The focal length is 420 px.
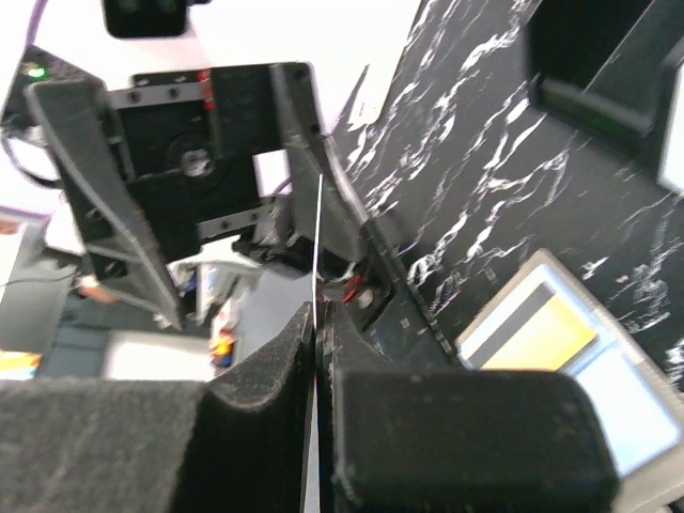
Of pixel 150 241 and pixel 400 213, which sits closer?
pixel 150 241

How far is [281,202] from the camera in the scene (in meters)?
0.436

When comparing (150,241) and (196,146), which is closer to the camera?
(150,241)

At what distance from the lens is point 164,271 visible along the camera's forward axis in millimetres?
175

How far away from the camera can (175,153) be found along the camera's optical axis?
225 mm

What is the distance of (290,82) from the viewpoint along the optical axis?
0.230 meters

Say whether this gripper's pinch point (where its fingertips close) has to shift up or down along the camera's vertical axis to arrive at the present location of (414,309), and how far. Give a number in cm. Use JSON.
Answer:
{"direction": "down", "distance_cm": 3.2}

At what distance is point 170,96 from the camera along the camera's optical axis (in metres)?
0.218

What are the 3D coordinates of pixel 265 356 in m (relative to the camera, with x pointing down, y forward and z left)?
(0.021, 0.092, 0.017)

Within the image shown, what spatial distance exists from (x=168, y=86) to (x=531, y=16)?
22.3cm

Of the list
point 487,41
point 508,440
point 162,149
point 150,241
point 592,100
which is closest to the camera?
point 508,440

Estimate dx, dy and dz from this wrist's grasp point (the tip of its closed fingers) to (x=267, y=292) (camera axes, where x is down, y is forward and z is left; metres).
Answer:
(0.043, 0.639, 0.132)

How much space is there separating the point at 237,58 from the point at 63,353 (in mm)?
2356

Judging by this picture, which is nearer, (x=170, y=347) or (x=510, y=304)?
(x=510, y=304)

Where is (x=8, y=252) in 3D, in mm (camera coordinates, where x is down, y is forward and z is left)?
(-15, 807, 650)

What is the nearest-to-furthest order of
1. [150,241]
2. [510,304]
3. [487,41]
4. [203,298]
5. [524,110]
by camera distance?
[150,241]
[510,304]
[524,110]
[487,41]
[203,298]

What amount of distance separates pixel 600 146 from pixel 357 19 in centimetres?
47.0

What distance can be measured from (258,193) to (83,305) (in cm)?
262.5

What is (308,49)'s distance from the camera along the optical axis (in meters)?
0.641

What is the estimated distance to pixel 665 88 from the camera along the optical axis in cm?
19.5

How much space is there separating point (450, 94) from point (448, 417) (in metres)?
0.469

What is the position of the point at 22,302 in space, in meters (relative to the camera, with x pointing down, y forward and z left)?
(0.086, 0.843, 0.649)

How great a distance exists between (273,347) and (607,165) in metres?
0.279

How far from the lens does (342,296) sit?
0.528 metres

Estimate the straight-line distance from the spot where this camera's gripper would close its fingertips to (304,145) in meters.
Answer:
0.117

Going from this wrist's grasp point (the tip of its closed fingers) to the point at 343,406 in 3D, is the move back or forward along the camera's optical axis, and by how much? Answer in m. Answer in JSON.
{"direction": "back", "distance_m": 0.111}

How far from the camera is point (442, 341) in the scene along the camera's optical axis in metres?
0.372
